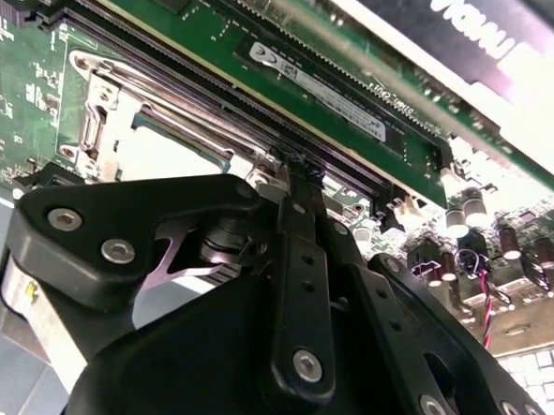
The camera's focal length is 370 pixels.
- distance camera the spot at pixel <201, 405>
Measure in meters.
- about 0.06 meters
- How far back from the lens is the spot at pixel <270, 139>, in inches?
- about 6 inches
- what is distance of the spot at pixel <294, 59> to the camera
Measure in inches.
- about 4 inches
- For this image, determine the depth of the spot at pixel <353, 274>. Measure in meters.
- about 0.10 meters
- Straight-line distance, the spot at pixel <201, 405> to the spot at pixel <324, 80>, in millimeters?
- about 95 millimeters
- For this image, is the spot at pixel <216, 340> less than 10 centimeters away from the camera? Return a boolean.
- true
